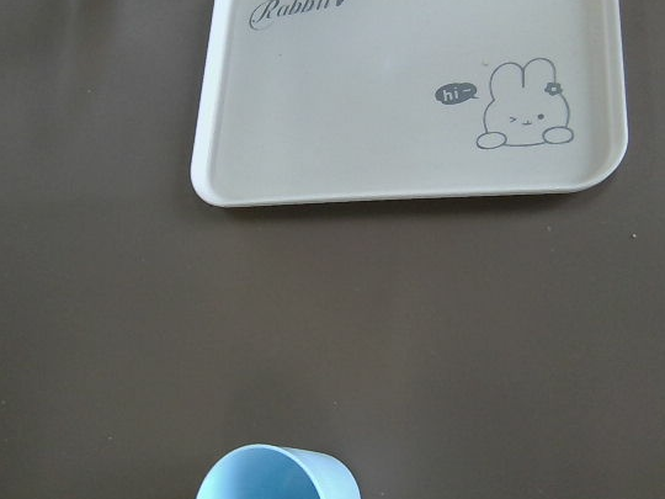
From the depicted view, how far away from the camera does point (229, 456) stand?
30.3 centimetres

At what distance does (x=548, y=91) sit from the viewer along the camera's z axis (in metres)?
0.370

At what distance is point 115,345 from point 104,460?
8.4 cm

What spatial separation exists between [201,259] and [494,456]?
0.813ft

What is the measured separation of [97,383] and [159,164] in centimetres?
18.2

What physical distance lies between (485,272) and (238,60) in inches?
10.60

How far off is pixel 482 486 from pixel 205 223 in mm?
268

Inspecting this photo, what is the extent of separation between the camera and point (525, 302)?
13.60 inches

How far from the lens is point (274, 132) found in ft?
1.444

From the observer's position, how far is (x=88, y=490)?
1.383ft

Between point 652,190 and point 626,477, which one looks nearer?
point 626,477

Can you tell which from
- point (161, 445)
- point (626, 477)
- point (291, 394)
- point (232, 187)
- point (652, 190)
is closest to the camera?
point (626, 477)

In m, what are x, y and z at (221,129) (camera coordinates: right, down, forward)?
(-0.090, -0.097, 0.459)

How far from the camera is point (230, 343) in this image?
410 millimetres

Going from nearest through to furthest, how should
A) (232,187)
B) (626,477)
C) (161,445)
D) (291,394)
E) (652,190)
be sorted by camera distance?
1. (626,477)
2. (652,190)
3. (291,394)
4. (161,445)
5. (232,187)

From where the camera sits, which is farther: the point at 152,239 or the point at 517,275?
the point at 152,239

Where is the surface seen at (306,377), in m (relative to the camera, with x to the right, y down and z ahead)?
(-0.018, 0.086, 0.383)

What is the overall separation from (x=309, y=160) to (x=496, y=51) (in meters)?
0.152

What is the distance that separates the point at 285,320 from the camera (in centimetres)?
39.9

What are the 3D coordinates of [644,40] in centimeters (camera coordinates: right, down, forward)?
(19.8, -13.3, 35.8)

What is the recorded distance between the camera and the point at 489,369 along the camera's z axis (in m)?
0.344

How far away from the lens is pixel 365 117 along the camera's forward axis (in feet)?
1.361

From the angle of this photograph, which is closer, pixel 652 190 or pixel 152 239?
pixel 652 190
